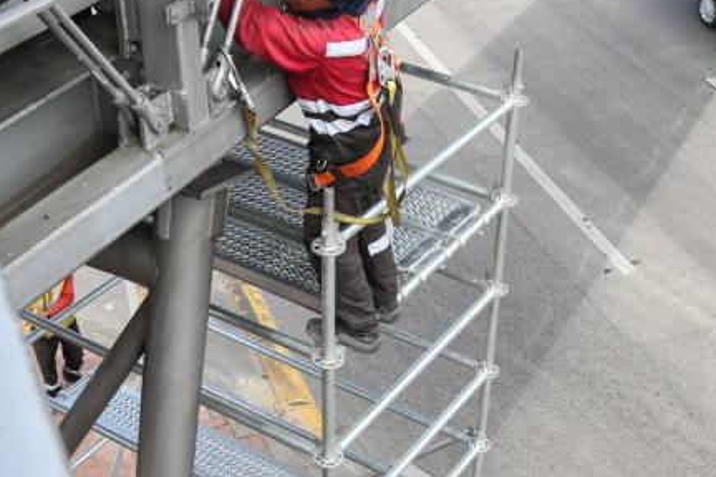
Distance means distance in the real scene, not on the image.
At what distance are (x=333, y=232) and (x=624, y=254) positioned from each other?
809 centimetres

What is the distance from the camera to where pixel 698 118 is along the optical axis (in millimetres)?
15781

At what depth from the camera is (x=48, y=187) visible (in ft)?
15.6

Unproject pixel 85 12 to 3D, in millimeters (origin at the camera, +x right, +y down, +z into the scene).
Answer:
(-1041, -864, 5110)

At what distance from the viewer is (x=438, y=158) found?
21.0ft

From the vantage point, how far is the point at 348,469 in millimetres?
10005

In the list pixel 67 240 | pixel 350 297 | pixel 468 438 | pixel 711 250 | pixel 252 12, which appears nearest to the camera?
pixel 67 240

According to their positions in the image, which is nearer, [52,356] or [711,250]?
[52,356]

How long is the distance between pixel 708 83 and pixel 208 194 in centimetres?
1243

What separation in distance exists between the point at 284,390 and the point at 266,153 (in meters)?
5.05

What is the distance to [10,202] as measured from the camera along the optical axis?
4.61 meters

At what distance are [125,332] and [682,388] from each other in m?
6.93

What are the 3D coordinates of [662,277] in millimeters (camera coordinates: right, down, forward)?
(2957, 379, 12819)

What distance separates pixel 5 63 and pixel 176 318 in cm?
120

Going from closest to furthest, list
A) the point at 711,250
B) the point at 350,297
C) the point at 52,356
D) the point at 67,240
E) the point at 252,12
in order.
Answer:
the point at 67,240
the point at 252,12
the point at 350,297
the point at 52,356
the point at 711,250

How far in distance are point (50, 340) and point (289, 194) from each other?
14.1 feet

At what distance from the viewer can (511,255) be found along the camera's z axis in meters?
13.1

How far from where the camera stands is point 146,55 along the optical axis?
4767 millimetres

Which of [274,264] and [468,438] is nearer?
[274,264]

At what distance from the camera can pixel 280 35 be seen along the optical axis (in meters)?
5.07

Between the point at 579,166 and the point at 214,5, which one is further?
the point at 579,166

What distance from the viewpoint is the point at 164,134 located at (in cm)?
480

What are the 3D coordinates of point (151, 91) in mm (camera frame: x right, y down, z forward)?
(-737, -524, 4772)
